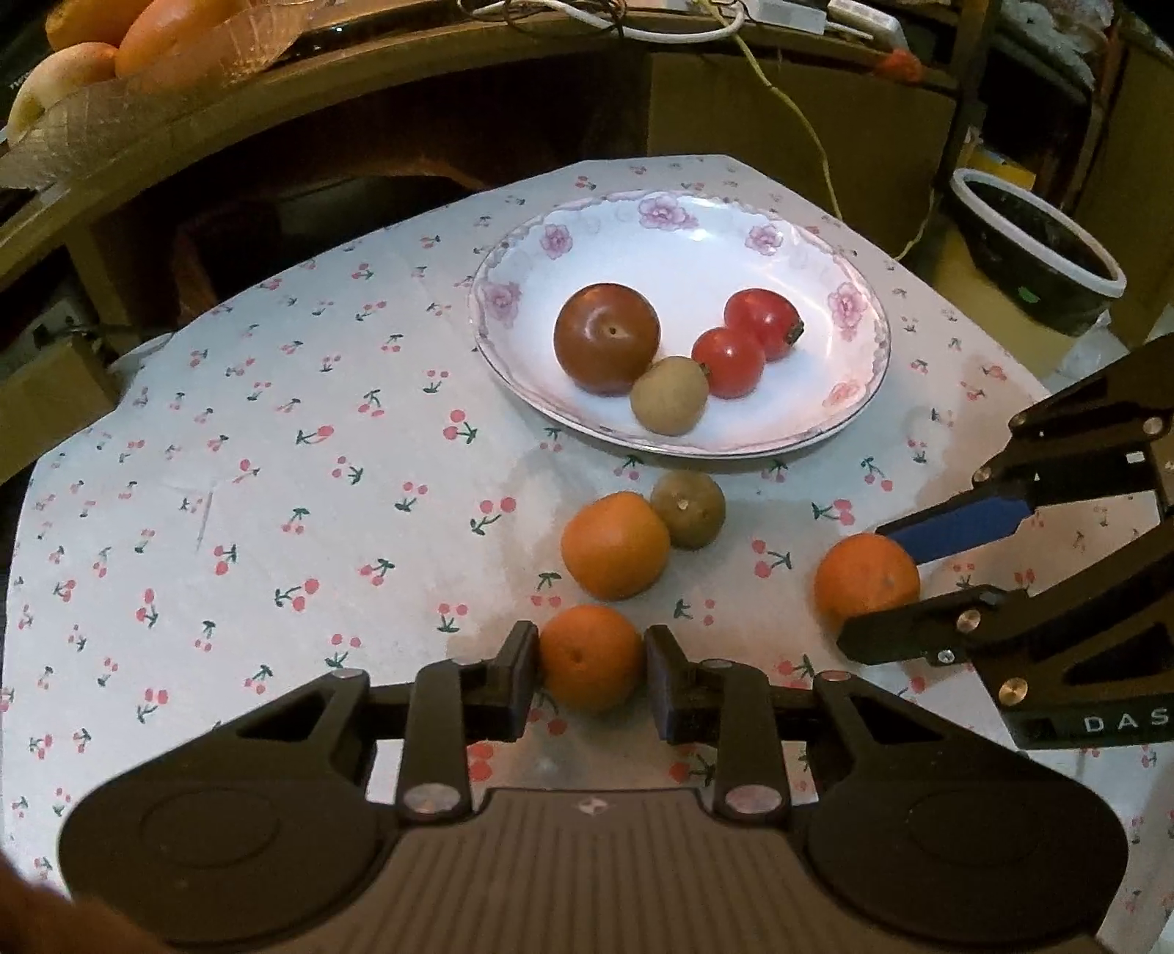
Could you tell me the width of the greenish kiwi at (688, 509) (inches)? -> The width of the greenish kiwi at (688, 509) is 0.9in.
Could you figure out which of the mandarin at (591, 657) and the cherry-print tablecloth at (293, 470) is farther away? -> In terms of distance to the camera, between the mandarin at (591, 657) and the cherry-print tablecloth at (293, 470) the larger belongs to the cherry-print tablecloth.
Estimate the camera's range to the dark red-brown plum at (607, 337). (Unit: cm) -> The depth of the dark red-brown plum at (607, 337) is 19.2cm.
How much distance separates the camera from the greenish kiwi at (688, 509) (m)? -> The greenish kiwi at (688, 509) has a depth from the camera of 0.177m.
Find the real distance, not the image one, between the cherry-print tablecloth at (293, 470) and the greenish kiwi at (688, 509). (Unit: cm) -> The 3D distance between the cherry-print tablecloth at (293, 470) and the greenish kiwi at (688, 509) comes to 16.4cm.
